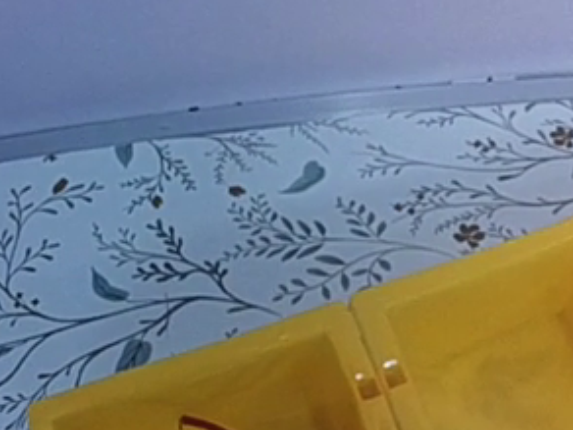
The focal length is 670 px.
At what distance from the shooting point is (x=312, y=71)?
15.76 inches

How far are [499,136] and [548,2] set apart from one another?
88mm

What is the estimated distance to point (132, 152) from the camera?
37.9 centimetres

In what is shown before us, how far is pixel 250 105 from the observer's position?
0.41 metres

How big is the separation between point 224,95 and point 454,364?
0.713 ft

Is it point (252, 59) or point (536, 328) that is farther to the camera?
point (252, 59)

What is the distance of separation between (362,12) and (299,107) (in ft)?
0.23

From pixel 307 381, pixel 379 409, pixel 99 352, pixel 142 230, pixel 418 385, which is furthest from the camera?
pixel 142 230

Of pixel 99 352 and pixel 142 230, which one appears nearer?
pixel 99 352

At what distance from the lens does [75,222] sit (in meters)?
0.35

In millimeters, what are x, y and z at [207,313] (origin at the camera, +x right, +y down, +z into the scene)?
(-38, 47, 318)

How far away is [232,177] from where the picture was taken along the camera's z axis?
36.4 centimetres

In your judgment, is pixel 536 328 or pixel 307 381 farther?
pixel 536 328

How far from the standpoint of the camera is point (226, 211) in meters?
0.35

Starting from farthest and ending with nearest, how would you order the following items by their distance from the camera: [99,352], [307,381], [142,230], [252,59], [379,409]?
[252,59]
[142,230]
[99,352]
[307,381]
[379,409]

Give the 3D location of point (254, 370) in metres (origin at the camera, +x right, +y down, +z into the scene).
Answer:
(-0.011, 0.054, 0.227)

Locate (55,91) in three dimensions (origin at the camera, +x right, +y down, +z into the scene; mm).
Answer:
(-142, -77, 392)

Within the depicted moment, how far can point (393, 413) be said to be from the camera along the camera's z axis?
0.680 ft

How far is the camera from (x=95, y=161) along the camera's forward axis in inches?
14.85

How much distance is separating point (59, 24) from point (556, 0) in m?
0.29

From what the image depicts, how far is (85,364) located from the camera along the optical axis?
0.31 meters

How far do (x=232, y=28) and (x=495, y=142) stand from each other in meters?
0.16
